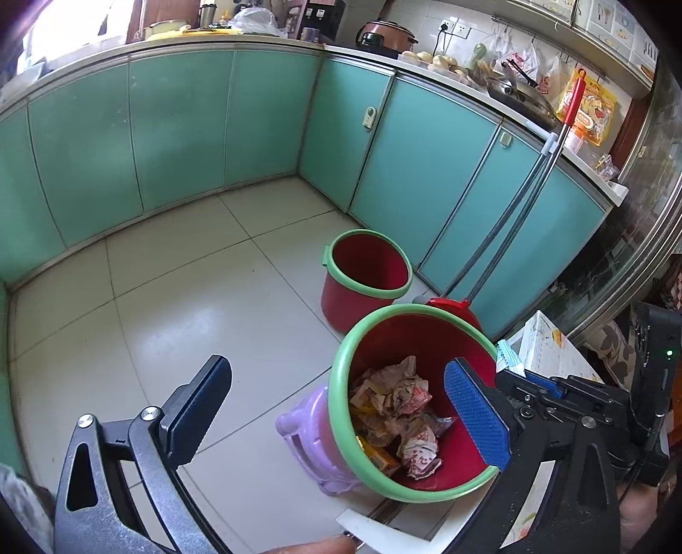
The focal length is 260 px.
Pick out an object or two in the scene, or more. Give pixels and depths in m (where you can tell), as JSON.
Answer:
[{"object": "purple stool", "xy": [305, 439]}, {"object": "smaller red bin", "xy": [367, 273], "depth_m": 0.881}, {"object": "teal cabinets", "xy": [179, 124], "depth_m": 0.747}]

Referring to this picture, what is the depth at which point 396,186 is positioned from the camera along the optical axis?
0.969 metres

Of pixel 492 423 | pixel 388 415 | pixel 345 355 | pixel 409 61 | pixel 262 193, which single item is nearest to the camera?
pixel 492 423

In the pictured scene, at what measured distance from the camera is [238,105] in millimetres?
862

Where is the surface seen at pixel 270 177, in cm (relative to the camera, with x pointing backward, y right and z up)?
(-130.2, -35.0, 54.9)

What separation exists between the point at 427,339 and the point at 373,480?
233 mm

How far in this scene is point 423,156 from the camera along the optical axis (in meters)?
0.824

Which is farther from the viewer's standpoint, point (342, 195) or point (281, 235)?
point (342, 195)

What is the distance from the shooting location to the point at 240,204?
1.143 meters

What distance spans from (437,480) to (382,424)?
0.123 metres

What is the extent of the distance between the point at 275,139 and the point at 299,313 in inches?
34.30

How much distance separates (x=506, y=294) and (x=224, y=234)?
3.635 feet

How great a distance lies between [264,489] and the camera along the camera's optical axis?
18.85 inches

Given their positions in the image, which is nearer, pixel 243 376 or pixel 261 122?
pixel 243 376

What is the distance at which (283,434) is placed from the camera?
564 millimetres

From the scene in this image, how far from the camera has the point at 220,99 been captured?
0.786m

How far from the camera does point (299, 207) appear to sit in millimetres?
1231

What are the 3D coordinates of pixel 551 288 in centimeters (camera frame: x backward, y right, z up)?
(-68.7, 75.2, -3.0)
